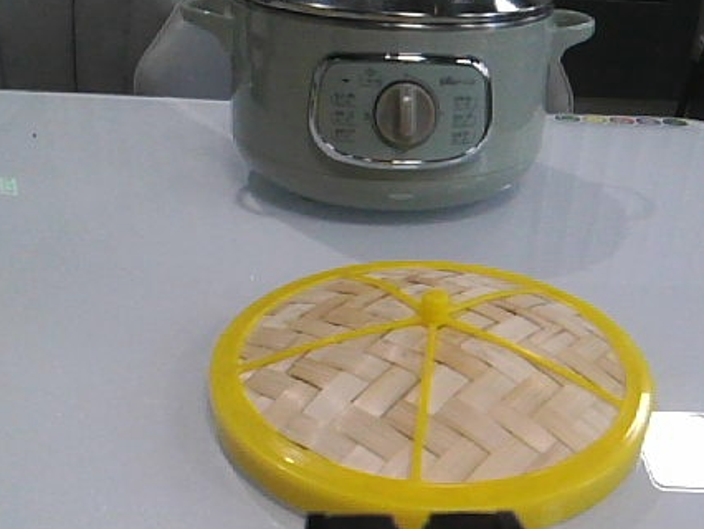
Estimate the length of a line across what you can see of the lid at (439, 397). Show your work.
Physical size ~ 20.7 cm
Endpoints: (214, 405), (652, 391)
Size in pixels = sqrt((652 - 214)**2 + (405 - 391)**2) = 438 px
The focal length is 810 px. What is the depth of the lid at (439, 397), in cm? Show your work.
Depth = focal length * physical size / size in pixels = 810 * 20.7 / 438 = 38.3 cm
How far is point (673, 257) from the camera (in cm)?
57.3
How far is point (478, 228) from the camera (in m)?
0.60
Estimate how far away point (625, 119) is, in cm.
84.2
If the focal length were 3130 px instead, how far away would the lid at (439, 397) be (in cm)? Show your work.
Depth = focal length * physical size / size in pixels = 3130 * 20.7 / 438 = 147.9 cm
